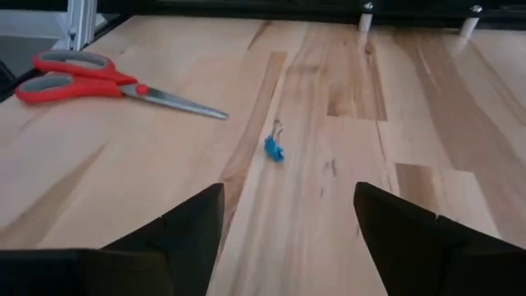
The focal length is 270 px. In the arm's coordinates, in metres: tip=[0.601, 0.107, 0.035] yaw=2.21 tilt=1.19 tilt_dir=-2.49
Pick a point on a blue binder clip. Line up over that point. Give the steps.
Blue binder clip: pixel (273, 148)
Going straight down, the gripper lands at: (291, 236)
Offset right in the image ≈ -0.008 m
Offset up in the image ≈ 0.057 m
Image right, in the arm's axes = (cos(yaw), sin(yaw)) = (cos(2.21), sin(2.21)) = (-0.597, 0.803)
Image up, in the arm's axes = (-sin(yaw), cos(yaw)) = (-0.803, -0.597)
Move = offset right × image right + offset up × image up = -0.008 × (-0.597, 0.803) + 0.057 × (-0.803, -0.597) = (-0.041, -0.040) m
New position = tip + move = (0.601, 0.107) + (-0.041, -0.040) = (0.560, 0.067) m
Length of the move = √((-0.041)² + (-0.040)²) = 0.057 m
Lined up already (within 0.02 m)? 0.057 ≥ 0.02, so no
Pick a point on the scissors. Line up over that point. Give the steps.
Scissors: pixel (94, 79)
Going straight down, the gripper lands at: (291, 236)
Offset right in the image ≈ -0.160 m
Offset up in the image ≈ 0.137 m
Image right, in the arm's axes = (cos(yaw), sin(yaw)) = (cos(2.21), sin(2.21)) = (-0.597, 0.803)
Image up, in the arm's axes = (-sin(yaw), cos(yaw)) = (-0.803, -0.597)
Move = offset right × image right + offset up × image up = -0.160 × (-0.597, 0.803) + 0.137 × (-0.803, -0.597) = (-0.014, -0.210) m
New position = tip + move = (0.601, 0.107) + (-0.014, -0.210) = (0.587, -0.103) m
Length of the move = √((-0.014)² + (-0.210)²) = 0.210 m
Lined up already (within 0.02 m)? 0.210 ≥ 0.02, so no
